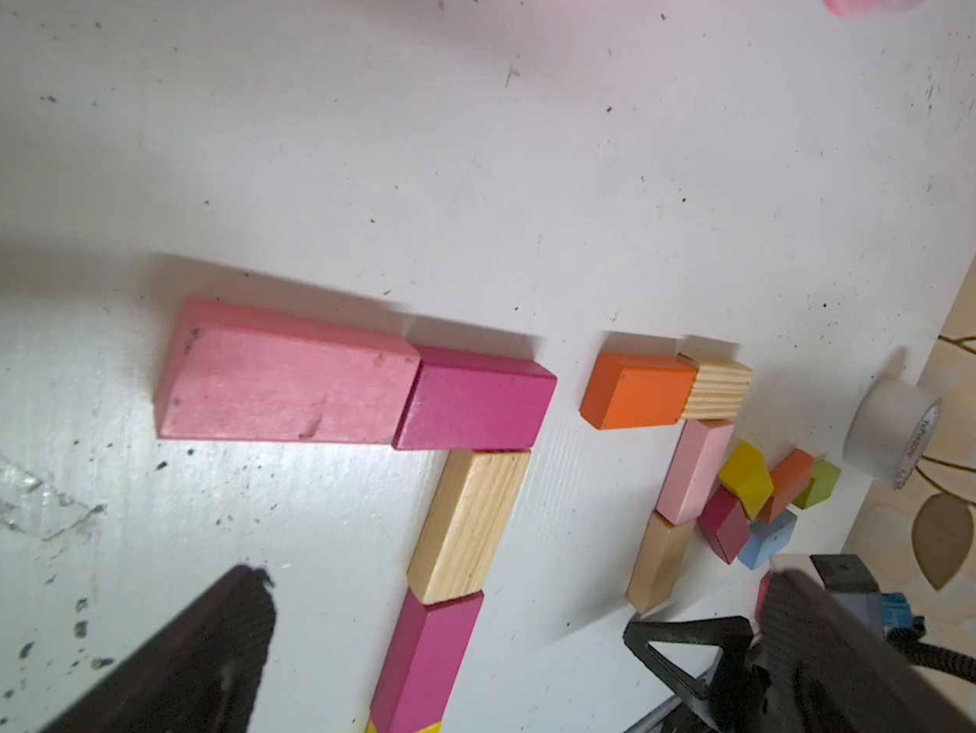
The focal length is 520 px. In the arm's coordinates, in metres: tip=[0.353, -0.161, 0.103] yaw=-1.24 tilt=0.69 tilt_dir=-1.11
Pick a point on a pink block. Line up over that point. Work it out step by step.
Pink block: pixel (282, 385)
Where the gripper would land: (361, 412)
Gap right in the picture ≈ -0.018 m
Gap up in the picture ≈ 0.015 m
Picture right, in the arm's axes = (cos(yaw), sin(yaw)) = (cos(-1.24), sin(-1.24)) = (0.325, -0.946)
Picture up, in the arm's axes = (-sin(yaw), cos(yaw)) = (0.946, 0.325)
Move = gap right * picture right + gap up * picture up = -0.018 * (0.325, -0.946) + 0.015 * (0.946, 0.325) = (0.008, 0.022) m
New position = tip + move = (0.353, -0.161) + (0.008, 0.022) = (0.361, -0.139) m
Length of the move = sqrt(0.008^2 + 0.022^2) = 0.023 m
Lined up before the move (within 0.02 m)? 0.023 >= 0.02, so no
